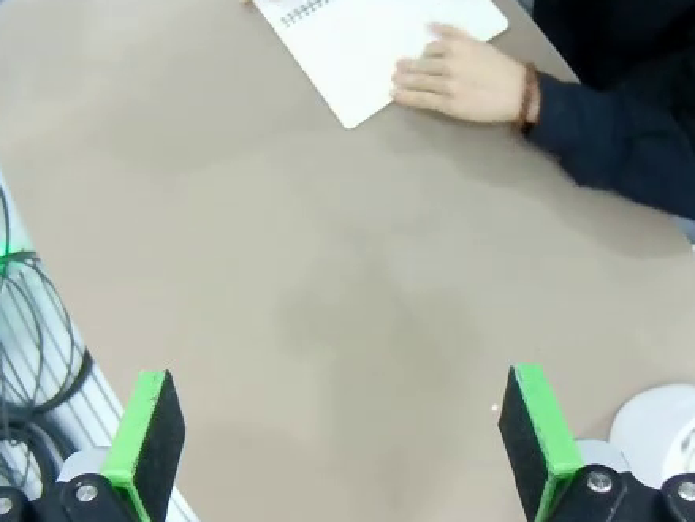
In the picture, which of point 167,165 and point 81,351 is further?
point 81,351

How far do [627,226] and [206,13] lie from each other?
513 millimetres

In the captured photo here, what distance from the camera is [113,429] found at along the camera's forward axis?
2.333 ft

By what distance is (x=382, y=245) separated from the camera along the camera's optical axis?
0.562 meters

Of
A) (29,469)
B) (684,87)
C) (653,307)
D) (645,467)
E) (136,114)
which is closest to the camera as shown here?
(645,467)

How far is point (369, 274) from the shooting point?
22.10 inches

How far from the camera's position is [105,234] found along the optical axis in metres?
0.585

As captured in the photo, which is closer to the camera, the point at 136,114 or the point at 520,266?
the point at 520,266

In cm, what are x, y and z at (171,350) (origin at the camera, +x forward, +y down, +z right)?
(57.2, 9.2, -18.1)

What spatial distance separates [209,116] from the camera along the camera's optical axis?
23.03 inches

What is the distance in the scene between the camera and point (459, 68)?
50.3 cm

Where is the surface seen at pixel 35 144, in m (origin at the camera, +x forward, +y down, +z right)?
(0.600, -0.133, -0.368)

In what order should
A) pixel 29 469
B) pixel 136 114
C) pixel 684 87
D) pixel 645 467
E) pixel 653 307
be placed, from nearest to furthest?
pixel 645 467, pixel 684 87, pixel 653 307, pixel 136 114, pixel 29 469

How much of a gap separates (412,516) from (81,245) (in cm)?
45.0

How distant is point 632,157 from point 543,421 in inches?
18.28

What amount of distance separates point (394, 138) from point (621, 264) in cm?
26.6

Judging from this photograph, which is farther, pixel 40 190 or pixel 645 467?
pixel 40 190

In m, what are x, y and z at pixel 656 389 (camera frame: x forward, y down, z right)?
(0.517, 0.134, 0.311)

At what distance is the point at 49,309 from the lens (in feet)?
2.407

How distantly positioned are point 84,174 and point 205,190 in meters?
0.148

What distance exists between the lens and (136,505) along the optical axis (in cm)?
10.2

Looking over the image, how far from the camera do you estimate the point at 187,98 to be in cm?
58.8

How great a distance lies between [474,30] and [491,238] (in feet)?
0.733
